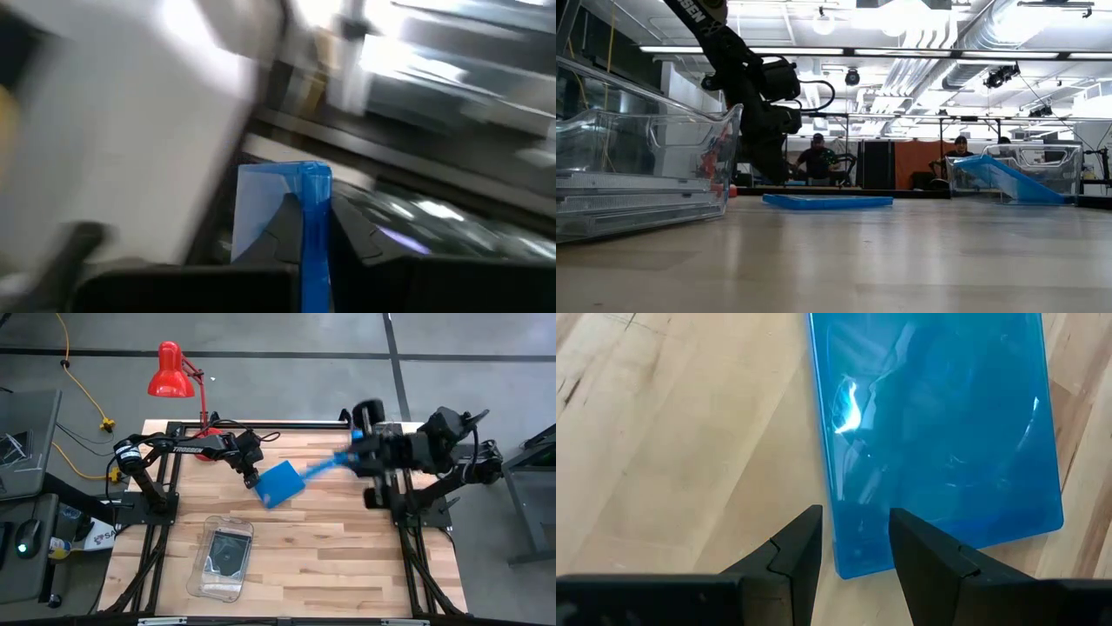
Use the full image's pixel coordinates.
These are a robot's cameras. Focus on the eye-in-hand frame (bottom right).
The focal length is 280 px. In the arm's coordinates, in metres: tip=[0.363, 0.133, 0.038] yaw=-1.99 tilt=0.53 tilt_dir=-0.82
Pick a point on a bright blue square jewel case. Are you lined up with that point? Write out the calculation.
Bright blue square jewel case: pixel (939, 435)
Spot straight below the gripper: (844, 519)
Gap right in the image ≈ 0.050 m
Gap up in the image ≈ 0.042 m
Image right, in the arm's axes = (cos(yaw), sin(yaw)) = (cos(-1.99), sin(-1.99)) = (-0.407, -0.913)
Image up, in the arm's axes = (-sin(yaw), cos(yaw)) = (0.913, -0.407)
Move = gap right * image right + gap up * image up = 0.050 * (-0.407, -0.913) + 0.042 * (0.913, -0.407) = (0.018, -0.063) m
New position = tip + move = (0.363, 0.133) + (0.018, -0.063) = (0.381, 0.070) m
Length of the move = sqrt(0.018^2 + (-0.063)^2) = 0.066 m
Lined up (within 0.02 m)? 0.066 >= 0.02, so no
